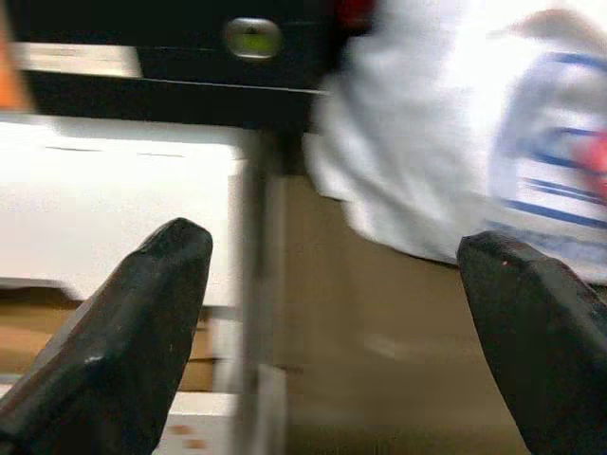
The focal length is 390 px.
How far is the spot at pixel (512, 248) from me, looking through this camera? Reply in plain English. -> 3.2 in from the camera.
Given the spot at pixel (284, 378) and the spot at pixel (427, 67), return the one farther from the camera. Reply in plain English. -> The farther one is the spot at pixel (427, 67).
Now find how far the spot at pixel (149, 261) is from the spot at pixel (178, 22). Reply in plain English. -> About 8.4 in.
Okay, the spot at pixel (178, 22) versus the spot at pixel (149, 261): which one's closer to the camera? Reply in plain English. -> It looks like the spot at pixel (149, 261) is nearer.
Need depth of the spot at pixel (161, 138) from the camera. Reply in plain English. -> It's roughly 11.5 in from the lens.
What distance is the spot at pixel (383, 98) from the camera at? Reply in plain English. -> I'd say 11.2 in.
